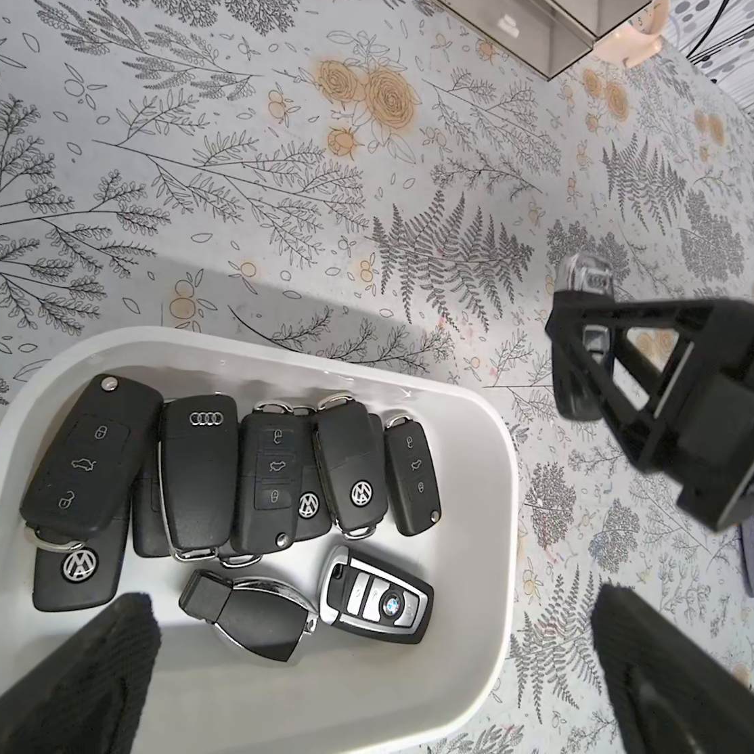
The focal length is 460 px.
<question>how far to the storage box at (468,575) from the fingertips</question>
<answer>21.6 cm</answer>
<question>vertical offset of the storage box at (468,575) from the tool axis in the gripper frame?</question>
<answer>15.8 cm down</answer>
